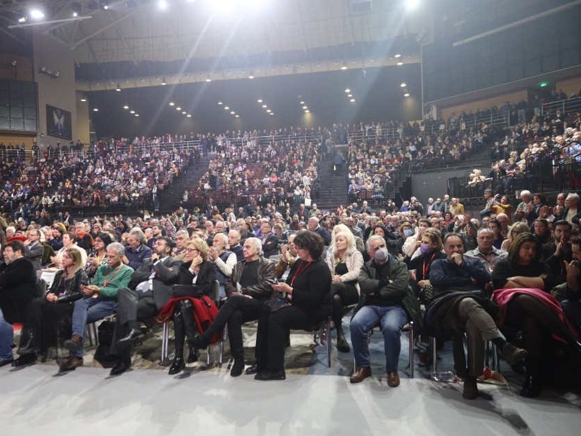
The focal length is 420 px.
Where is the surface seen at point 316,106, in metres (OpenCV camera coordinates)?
(1.75, -7.58, 29.07)

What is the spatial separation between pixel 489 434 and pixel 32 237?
581 cm

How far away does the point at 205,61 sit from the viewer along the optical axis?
25301mm

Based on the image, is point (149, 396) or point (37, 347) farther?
point (37, 347)

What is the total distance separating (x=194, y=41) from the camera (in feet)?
81.4

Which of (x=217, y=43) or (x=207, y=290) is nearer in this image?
(x=207, y=290)

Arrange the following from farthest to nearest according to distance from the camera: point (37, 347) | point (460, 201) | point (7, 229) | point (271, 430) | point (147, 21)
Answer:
point (147, 21) → point (460, 201) → point (7, 229) → point (37, 347) → point (271, 430)

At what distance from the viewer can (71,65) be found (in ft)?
88.2

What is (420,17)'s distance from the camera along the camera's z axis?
22.8m

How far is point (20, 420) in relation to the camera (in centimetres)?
312

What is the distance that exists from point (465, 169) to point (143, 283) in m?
13.0

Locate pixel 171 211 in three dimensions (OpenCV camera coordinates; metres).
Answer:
(-4.82, -0.27, 17.02)

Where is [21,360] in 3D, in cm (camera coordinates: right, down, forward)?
(-277, 147, 424)

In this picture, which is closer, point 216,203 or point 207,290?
point 207,290

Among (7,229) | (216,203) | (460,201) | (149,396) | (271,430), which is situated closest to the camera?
(271,430)

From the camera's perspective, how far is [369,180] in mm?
16431

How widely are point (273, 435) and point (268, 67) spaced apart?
2454 centimetres

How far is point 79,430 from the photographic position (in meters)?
2.96

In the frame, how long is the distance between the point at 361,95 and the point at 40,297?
2602 centimetres

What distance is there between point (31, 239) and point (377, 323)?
4.86 meters

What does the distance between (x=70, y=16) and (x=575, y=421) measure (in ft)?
88.4

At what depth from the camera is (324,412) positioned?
3159 millimetres

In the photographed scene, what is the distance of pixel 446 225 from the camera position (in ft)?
27.0
